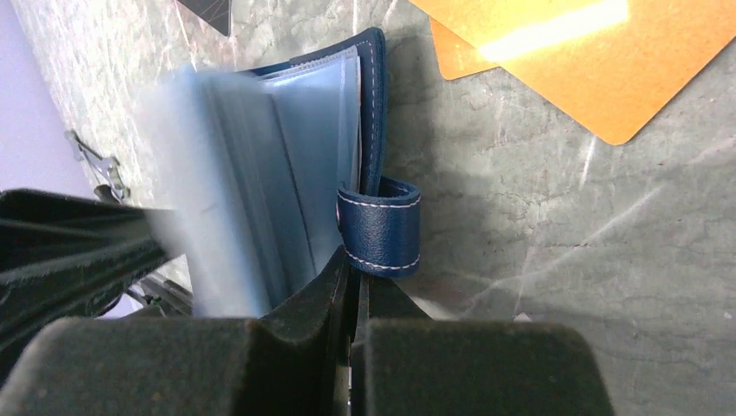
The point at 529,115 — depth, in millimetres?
92mm

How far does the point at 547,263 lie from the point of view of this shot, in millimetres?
102mm

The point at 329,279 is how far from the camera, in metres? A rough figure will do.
0.10m

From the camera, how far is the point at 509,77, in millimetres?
92mm

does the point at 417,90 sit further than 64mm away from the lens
yes

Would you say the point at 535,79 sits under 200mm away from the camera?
yes

